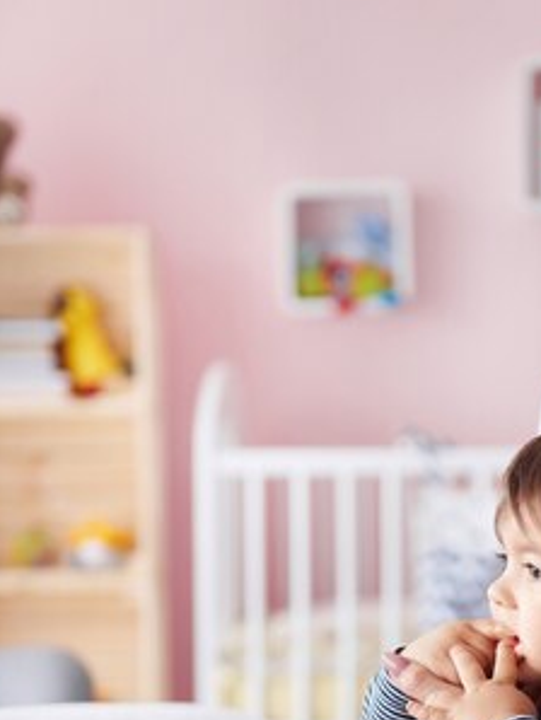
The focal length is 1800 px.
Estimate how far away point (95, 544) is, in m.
3.74
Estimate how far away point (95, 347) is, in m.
3.73
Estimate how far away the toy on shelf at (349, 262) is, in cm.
405.9
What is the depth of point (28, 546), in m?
3.83
